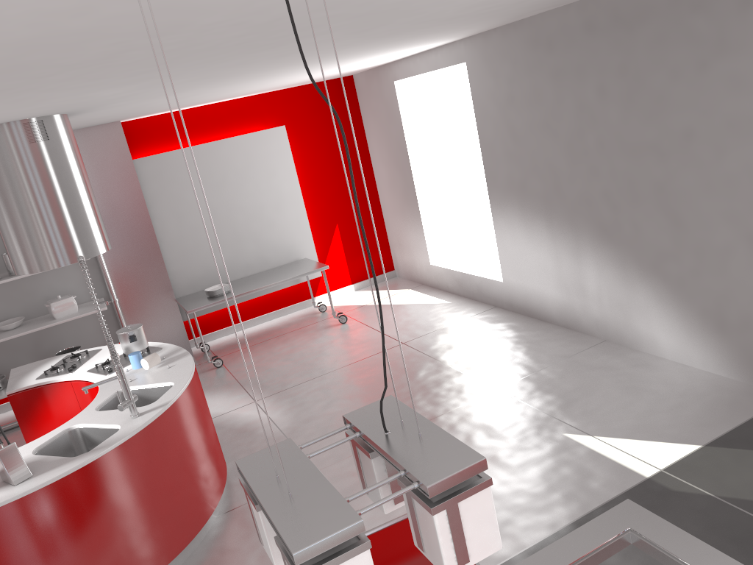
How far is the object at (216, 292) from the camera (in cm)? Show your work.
Opposite edges: (205, 293), (231, 291)
True size ~ 26.7 cm
Apparent size = sqrt((231 - 205)**2 + (293 - 291)**2) = 26 px
Focal length ~ 650 px
Depth = focal length * true size / apparent size = 650 * 26.7 / 26 = 667.5 cm
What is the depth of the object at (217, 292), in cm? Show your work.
Opposite edges: (206, 294), (230, 287)
True size ~ 26.2 cm
Apparent size = sqrt((230 - 206)**2 + (294 - 287)**2) = 25 px
Depth = focal length * true size / apparent size = 650 * 26.2 / 25 = 681.2 cm
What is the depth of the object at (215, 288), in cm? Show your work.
Opposite edges: (204, 289), (229, 288)
True size ~ 26.4 cm
Apparent size = sqrt((229 - 204)**2 + (289 - 288)**2) = 25 px
Depth = focal length * true size / apparent size = 650 * 26.4 / 25 = 686.4 cm
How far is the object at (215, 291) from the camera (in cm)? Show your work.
Opposite edges: (206, 293), (229, 287)
True size ~ 25.3 cm
Apparent size = sqrt((229 - 206)**2 + (293 - 287)**2) = 24 px
Depth = focal length * true size / apparent size = 650 * 25.3 / 24 = 685.2 cm
